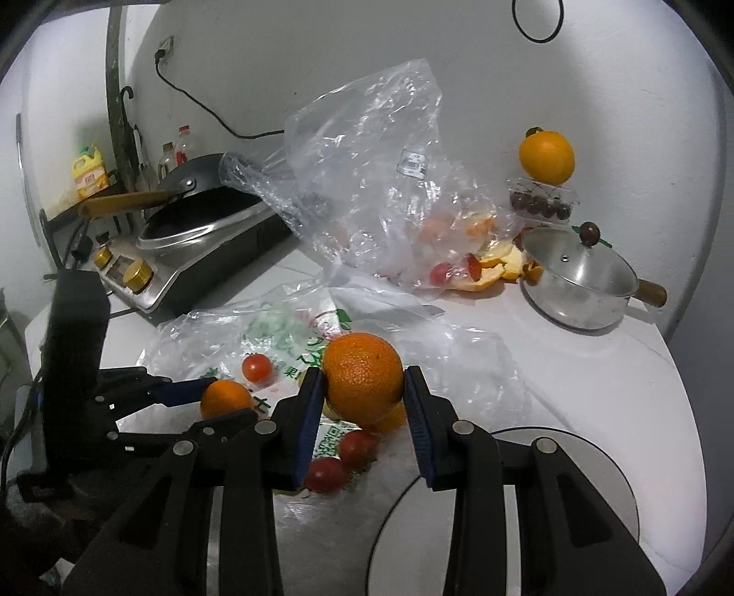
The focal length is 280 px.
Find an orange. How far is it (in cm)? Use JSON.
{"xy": [363, 369], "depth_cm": 10.7}
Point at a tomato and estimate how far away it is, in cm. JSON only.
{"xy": [327, 474], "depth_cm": 14.8}
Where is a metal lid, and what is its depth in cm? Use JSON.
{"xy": [595, 267], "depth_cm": 25.6}
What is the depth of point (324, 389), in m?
0.112
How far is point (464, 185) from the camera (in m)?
0.360
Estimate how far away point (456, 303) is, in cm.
31.3
